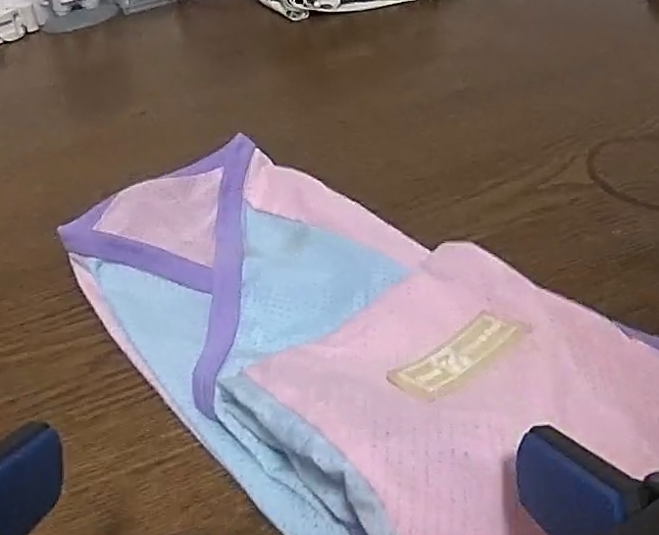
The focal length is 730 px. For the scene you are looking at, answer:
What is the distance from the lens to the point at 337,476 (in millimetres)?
203

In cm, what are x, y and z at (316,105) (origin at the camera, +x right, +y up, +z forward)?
(-0.8, 10.2, 45.5)

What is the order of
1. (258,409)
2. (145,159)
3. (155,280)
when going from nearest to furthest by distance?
(258,409) < (155,280) < (145,159)

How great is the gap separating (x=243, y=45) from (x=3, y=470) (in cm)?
49.5

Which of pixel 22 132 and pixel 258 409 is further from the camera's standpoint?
pixel 22 132

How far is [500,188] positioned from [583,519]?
250 mm

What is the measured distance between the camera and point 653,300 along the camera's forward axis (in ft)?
0.910

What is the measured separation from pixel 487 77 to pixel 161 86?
9.16 inches

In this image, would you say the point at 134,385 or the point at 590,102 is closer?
the point at 134,385

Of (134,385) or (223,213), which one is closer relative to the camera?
(134,385)

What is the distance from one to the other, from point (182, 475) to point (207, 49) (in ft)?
1.370

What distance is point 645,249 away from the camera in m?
0.305

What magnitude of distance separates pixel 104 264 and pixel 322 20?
0.359 meters

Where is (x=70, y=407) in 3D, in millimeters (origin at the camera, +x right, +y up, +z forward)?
(-97, -53, 261)

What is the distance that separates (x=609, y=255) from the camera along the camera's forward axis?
30.2cm

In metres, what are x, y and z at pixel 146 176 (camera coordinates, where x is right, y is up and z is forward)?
(-0.103, 0.051, 0.402)

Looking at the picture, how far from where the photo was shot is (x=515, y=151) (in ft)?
1.258

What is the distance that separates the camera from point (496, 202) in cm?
34.6

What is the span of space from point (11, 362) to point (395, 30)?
1.317 ft

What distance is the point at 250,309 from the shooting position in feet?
0.955

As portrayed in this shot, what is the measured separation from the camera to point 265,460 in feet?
0.741

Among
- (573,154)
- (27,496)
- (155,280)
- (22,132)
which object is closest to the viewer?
(27,496)

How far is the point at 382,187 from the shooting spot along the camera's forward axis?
0.365 m
